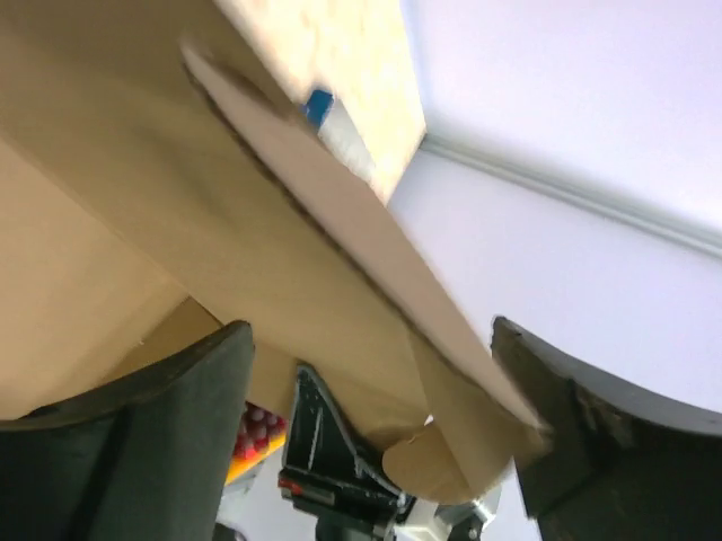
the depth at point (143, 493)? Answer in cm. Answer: 7.9
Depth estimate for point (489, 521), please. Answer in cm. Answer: 29.5
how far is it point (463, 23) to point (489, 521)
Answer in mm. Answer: 589
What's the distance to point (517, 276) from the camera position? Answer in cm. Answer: 83.7
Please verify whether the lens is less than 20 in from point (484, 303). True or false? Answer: False.
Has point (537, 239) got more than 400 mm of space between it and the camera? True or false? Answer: True.
